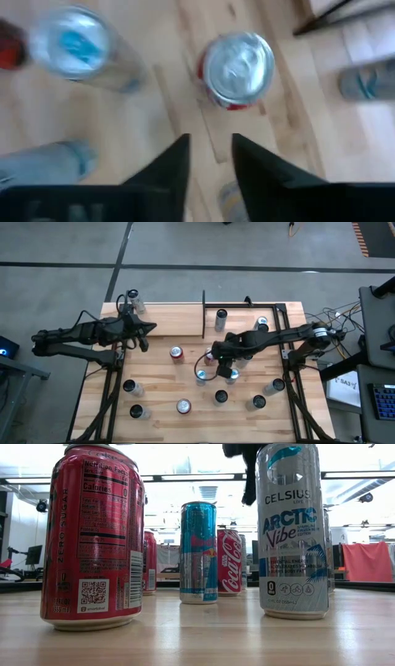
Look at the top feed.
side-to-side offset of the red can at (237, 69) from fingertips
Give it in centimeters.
2.1 centimeters to the right
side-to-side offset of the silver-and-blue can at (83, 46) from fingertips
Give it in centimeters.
9.0 centimeters to the left
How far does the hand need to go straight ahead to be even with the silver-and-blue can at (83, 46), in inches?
approx. 2.0 inches
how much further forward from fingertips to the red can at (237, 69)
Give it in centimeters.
approx. 6.0 centimeters
